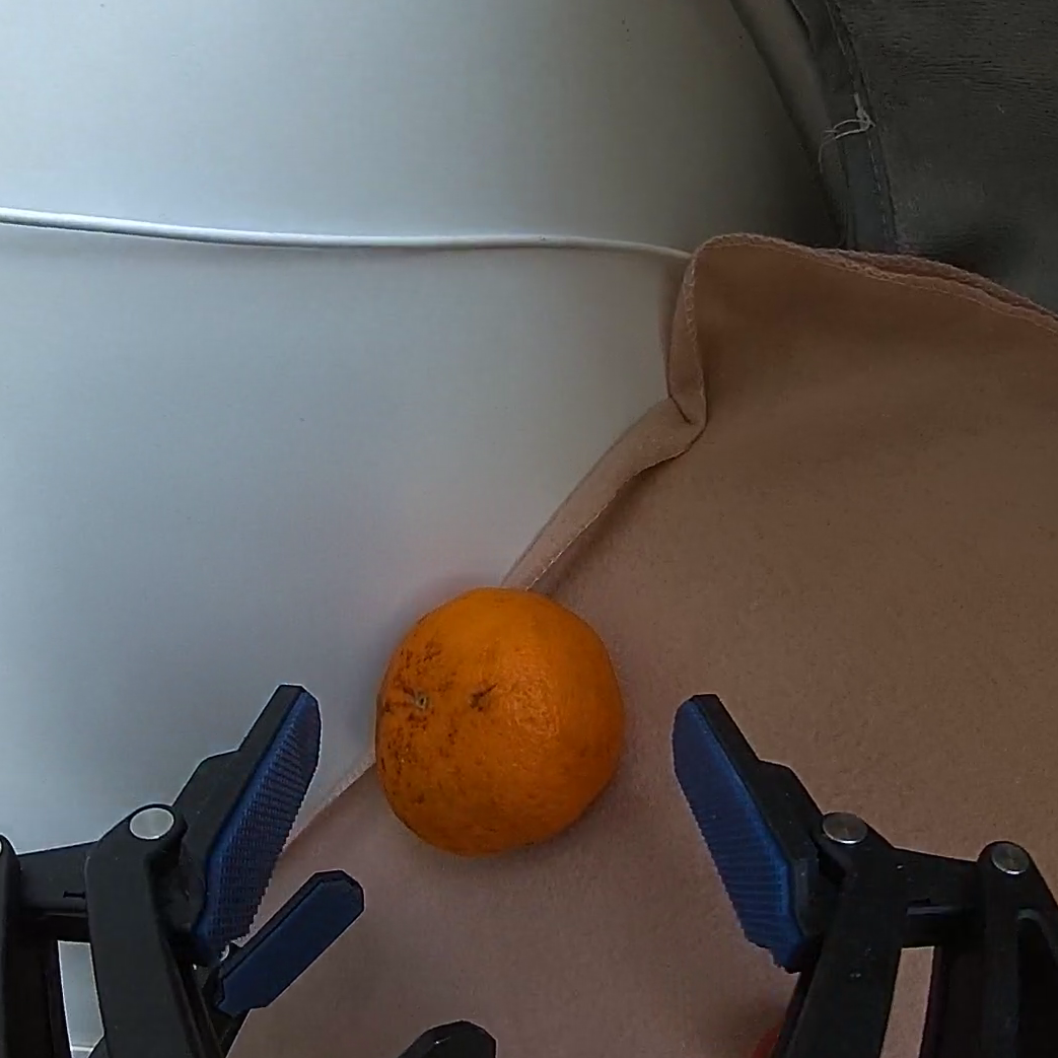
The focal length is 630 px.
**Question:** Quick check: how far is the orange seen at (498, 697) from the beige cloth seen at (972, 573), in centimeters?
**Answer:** approx. 12.0 cm

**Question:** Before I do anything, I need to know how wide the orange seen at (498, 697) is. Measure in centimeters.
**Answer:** approx. 6.5 cm

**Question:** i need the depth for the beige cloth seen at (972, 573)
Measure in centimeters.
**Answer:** approx. 11.8 cm

